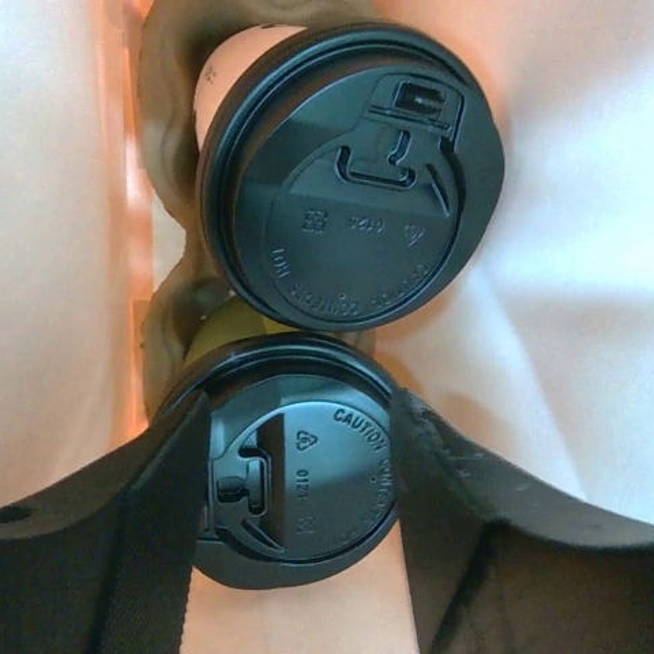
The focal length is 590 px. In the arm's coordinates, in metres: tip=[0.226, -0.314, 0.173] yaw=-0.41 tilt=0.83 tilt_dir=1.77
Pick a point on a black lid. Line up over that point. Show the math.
Black lid: pixel (300, 489)
Spot straight below the gripper: (299, 403)
Offset right in the image ≈ 0.001 m
Offset up in the image ≈ -0.022 m
Image right, in the arm's axes = (cos(yaw), sin(yaw)) = (cos(-0.41), sin(-0.41)) = (0.917, -0.399)
Image up, in the arm's axes = (-sin(yaw), cos(yaw)) = (0.399, 0.917)
Move = offset right * image right + offset up * image up = 0.001 * (0.917, -0.399) + (-0.022) * (0.399, 0.917) = (-0.008, -0.021) m
New position = tip + move = (0.226, -0.314) + (-0.008, -0.021) = (0.218, -0.335) m
Distance to move = sqrt((-0.008)^2 + (-0.021)^2) = 0.022 m
Lined up to begin with (within 0.02 m)? 0.022 >= 0.02, so no
